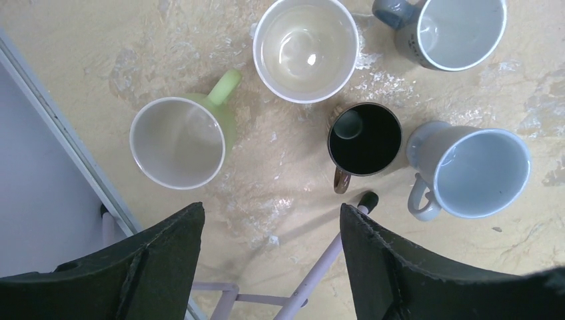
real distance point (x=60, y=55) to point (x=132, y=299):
35 cm
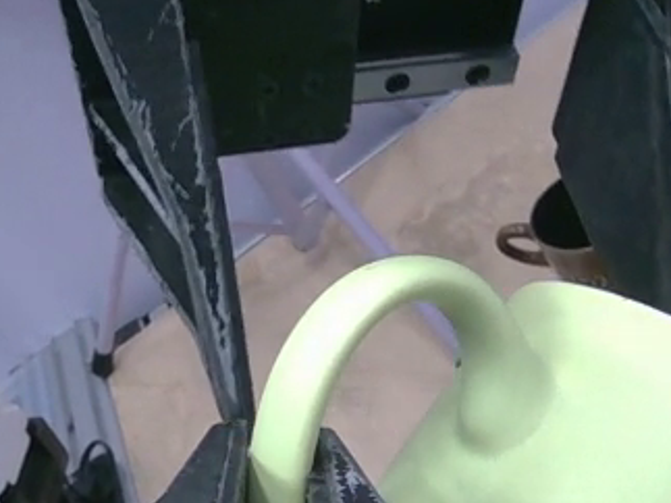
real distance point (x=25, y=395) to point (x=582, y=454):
78 cm
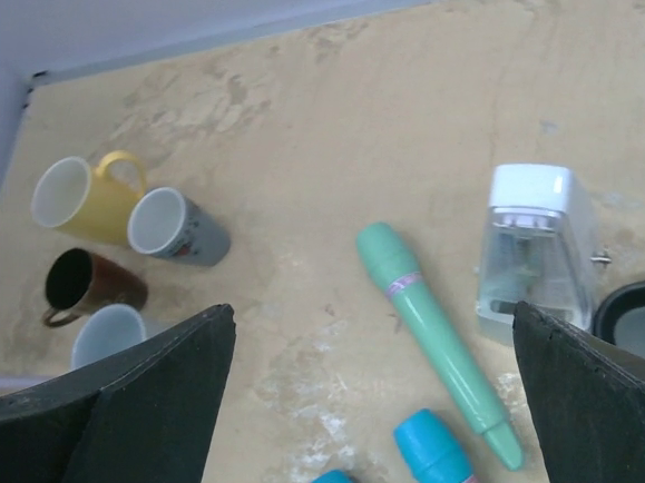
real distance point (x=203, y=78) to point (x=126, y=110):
13 cm
